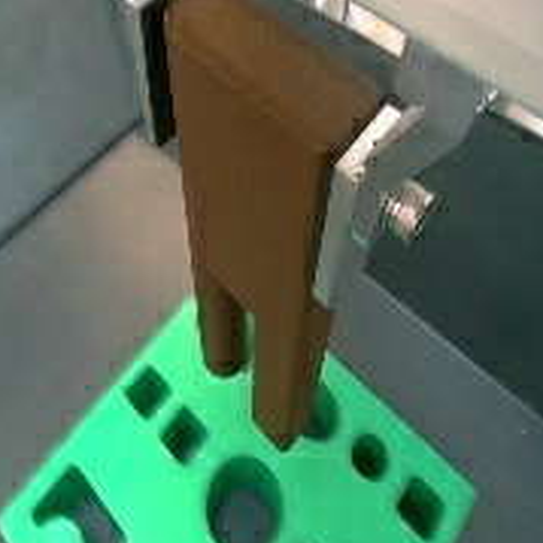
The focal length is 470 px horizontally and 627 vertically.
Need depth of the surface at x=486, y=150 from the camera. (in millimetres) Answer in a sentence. It's 354 mm away.
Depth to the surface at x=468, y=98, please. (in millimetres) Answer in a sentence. The surface at x=468, y=98 sits about 91 mm away.
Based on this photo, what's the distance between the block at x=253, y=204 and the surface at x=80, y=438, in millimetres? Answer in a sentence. I get 252 mm.
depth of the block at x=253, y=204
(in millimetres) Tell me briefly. Approximately 140 mm.
